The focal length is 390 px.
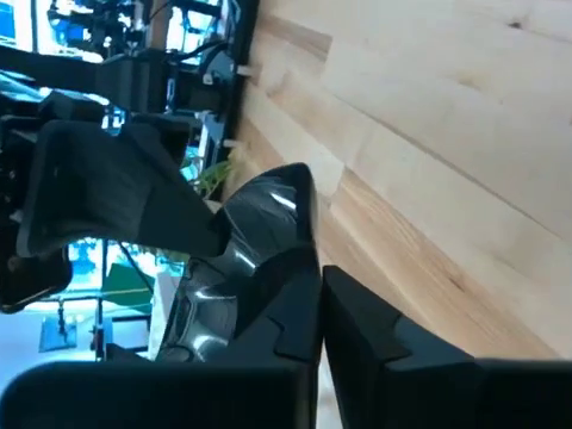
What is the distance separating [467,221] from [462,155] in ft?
0.12

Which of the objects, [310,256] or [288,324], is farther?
[310,256]

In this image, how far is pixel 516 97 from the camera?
18.8 cm

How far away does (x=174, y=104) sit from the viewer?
0.53 m

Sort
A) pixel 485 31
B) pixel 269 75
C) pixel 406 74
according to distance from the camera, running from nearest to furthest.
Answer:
pixel 485 31 < pixel 406 74 < pixel 269 75

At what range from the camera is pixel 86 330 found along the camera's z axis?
386.8cm

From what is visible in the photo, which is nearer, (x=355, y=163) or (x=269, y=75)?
(x=355, y=163)

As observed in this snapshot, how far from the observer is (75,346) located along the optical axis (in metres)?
3.73

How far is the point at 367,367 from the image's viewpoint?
6.5 centimetres

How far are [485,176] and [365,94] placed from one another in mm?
127

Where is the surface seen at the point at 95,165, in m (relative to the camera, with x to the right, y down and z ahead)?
(-0.079, -0.021, 0.160)

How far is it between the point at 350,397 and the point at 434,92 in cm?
20.9

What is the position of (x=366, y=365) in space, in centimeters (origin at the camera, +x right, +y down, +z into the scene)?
(1.4, 2.6, 6.6)

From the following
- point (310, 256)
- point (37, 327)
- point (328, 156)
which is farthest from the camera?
point (37, 327)

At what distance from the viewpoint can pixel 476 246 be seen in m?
0.21

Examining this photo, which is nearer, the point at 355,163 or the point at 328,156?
the point at 355,163

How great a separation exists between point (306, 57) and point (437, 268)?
9.93 inches

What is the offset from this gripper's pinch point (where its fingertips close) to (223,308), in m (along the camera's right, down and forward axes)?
(-0.033, 0.014, 0.032)

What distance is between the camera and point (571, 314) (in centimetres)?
16.3

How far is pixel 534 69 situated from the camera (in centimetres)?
18.0

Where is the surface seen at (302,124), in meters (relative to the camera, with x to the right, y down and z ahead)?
(0.016, -0.091, 0.390)

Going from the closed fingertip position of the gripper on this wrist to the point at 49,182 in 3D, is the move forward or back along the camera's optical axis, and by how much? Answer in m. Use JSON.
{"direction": "forward", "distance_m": 0.042}

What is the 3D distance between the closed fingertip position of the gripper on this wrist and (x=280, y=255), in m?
0.03

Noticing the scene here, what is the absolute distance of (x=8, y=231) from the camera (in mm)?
182

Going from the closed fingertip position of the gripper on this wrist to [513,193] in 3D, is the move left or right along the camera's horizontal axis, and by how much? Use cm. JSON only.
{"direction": "right", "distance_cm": 10.1}

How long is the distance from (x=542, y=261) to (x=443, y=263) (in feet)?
0.19

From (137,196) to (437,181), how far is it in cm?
16.9
